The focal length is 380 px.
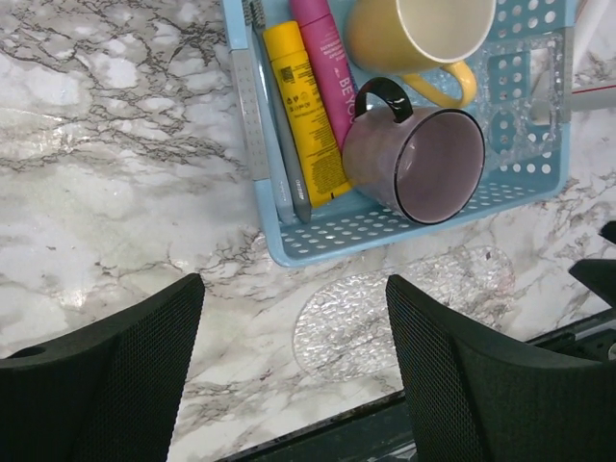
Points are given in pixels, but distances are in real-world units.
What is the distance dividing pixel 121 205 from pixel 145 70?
104mm

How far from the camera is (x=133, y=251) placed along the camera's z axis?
303 mm

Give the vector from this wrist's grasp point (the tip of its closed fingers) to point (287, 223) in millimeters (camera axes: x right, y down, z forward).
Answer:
(-15, -29, 189)

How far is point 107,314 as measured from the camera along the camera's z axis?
0.305 m

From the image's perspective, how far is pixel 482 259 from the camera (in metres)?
0.450

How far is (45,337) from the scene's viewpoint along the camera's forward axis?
29.2cm

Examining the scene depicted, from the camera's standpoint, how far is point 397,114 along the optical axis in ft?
0.866

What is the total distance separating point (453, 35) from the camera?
271mm

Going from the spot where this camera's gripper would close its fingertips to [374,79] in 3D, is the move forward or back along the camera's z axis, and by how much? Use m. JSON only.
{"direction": "forward", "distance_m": 0.118}

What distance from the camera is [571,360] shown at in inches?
2.82

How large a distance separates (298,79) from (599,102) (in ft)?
0.964

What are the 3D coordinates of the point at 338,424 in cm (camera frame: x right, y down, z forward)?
(3.0, 21.3, 42.2)

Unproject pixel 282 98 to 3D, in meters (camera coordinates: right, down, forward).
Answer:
(-0.024, -0.112, 0.309)

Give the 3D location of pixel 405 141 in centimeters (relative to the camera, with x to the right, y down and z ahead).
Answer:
(6.6, -6.5, 26.2)

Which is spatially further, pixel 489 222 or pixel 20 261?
pixel 489 222

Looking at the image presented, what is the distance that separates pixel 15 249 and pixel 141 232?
0.280ft

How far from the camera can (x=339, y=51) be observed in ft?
0.993

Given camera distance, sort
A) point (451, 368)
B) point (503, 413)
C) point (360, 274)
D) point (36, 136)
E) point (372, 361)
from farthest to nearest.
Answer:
point (372, 361), point (360, 274), point (36, 136), point (451, 368), point (503, 413)

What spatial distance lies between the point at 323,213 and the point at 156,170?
14.9cm

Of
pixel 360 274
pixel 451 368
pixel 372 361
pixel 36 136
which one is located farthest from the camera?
pixel 372 361

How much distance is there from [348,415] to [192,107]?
358 mm

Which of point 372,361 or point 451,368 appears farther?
point 372,361

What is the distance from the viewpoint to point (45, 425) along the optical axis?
0.063 meters

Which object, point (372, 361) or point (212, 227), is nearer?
point (212, 227)

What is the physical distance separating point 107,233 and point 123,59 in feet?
0.430

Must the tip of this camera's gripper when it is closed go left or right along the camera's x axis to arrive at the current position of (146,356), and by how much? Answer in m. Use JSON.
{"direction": "left", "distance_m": 0.037}

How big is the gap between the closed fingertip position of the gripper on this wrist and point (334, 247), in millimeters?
135
